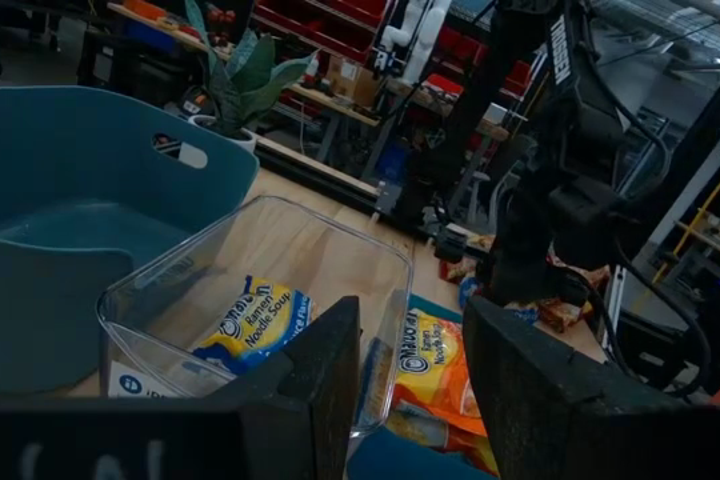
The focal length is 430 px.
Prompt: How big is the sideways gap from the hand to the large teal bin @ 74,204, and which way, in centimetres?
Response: For the large teal bin @ 74,204: 31.2 cm left.

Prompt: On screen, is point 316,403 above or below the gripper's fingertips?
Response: In the shot, point 316,403 is below the gripper's fingertips.

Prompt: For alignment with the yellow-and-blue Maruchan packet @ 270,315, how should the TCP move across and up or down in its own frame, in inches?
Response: The alignment correction needed for the yellow-and-blue Maruchan packet @ 270,315 in the gripper's own frame is 3.8 in left and 4.5 in down.

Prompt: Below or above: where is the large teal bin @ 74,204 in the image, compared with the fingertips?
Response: The large teal bin @ 74,204 appears above the fingertips in the image.

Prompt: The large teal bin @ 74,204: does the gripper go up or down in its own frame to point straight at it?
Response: To aim directly at the large teal bin @ 74,204, the end effector must shift, in its own frame, down.

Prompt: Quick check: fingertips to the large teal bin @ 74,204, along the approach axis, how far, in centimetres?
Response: 31.4 cm from the fingertips.

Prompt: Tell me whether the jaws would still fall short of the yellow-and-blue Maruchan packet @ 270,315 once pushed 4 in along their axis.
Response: Yes

